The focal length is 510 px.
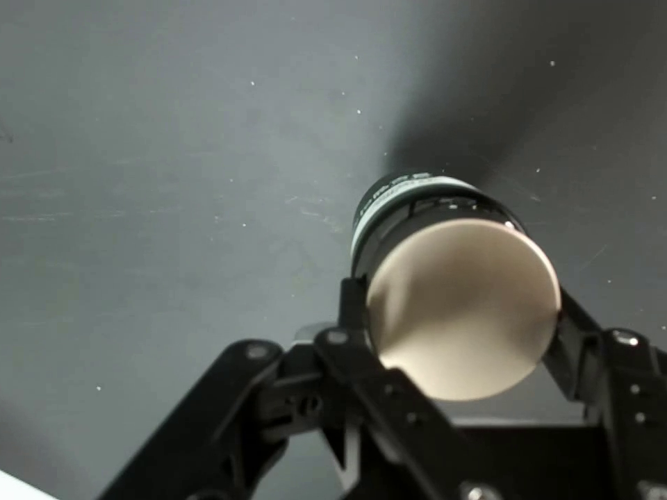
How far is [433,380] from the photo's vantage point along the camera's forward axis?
0.513 ft

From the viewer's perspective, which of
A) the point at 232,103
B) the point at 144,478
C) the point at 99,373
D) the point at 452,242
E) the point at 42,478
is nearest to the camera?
the point at 144,478

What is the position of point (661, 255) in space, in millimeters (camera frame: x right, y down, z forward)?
(203, 3, 306)

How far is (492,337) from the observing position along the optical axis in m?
0.153

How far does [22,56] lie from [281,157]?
0.169 metres

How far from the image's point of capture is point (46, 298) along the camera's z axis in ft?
1.247

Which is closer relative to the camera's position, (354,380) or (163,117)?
(354,380)

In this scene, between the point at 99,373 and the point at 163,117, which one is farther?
the point at 99,373

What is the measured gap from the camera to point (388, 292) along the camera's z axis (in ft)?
0.496

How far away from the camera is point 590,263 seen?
314mm

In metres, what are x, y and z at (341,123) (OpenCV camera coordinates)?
(0.005, -0.076, 0.308)

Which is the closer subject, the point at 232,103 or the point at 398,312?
the point at 398,312

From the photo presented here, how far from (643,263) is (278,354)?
0.927ft

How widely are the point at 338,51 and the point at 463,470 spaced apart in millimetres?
267

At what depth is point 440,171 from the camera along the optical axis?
308 mm

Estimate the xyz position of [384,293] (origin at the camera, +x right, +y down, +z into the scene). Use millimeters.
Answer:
(15, 13, 151)

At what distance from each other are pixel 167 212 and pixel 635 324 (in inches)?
12.45

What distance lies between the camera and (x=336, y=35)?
29.3 cm

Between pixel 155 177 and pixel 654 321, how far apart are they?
13.26 inches

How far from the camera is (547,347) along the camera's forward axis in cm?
14.7

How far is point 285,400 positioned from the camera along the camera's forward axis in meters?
0.115

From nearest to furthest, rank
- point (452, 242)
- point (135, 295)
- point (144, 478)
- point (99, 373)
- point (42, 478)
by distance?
point (144, 478), point (452, 242), point (135, 295), point (99, 373), point (42, 478)
